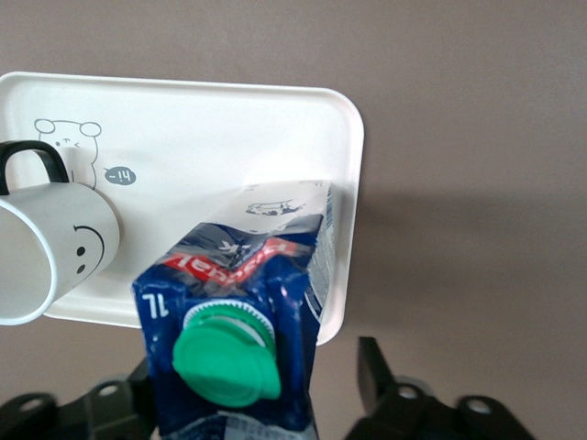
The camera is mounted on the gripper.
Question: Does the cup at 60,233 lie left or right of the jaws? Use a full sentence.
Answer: In this image, the cup at 60,233 sits on the gripper's left.

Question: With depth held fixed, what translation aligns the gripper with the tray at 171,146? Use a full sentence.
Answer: To face the tray at 171,146 head-on, the hand should translate 9.0 cm to the left and 10.6 cm up.

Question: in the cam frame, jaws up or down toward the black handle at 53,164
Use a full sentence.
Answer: Seen from the hand camera, aiming at the black handle at 53,164 calls for a shift up.

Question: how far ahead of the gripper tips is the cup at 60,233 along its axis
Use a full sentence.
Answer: In the pointing direction, the distance still to close between the jaws and the cup at 60,233 is 8.6 cm.

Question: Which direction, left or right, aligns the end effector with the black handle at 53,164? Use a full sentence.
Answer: The black handle at 53,164 is positioned to the gripper's left.

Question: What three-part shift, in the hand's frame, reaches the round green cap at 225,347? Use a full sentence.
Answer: Relative to the jaws and in their own frame, the round green cap at 225,347 is 1.0 cm to the left, 3.0 cm up and 5.9 cm back.

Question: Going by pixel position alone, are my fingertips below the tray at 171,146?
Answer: Yes.

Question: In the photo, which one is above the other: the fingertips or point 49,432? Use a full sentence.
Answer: In the photo, the fingertips are above point 49,432.

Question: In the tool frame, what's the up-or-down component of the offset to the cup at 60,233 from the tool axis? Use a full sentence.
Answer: The gripper-frame vertical offset from the gripper line to the cup at 60,233 comes out to 4.2 cm up.

